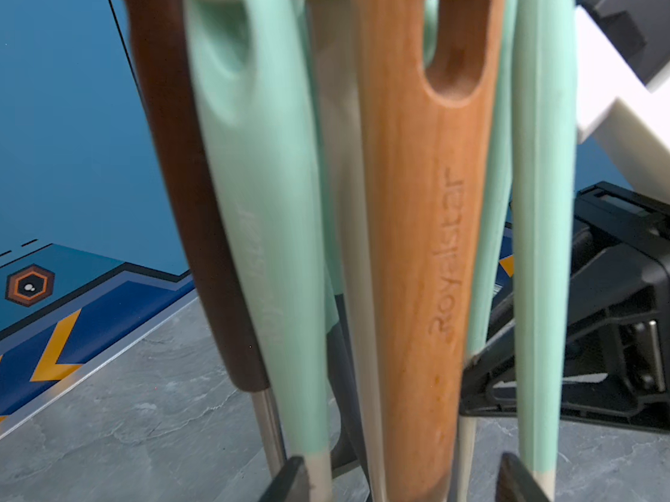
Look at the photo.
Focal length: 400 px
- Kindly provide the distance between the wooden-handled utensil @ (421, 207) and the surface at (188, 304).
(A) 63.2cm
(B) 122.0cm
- A
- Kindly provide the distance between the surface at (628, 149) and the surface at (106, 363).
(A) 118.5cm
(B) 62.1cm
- B
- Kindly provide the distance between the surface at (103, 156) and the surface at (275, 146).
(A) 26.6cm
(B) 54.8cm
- B
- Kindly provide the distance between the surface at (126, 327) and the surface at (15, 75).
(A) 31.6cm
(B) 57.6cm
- A
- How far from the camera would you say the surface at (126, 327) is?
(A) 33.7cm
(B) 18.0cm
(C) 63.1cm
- C
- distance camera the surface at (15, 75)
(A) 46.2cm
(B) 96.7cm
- A
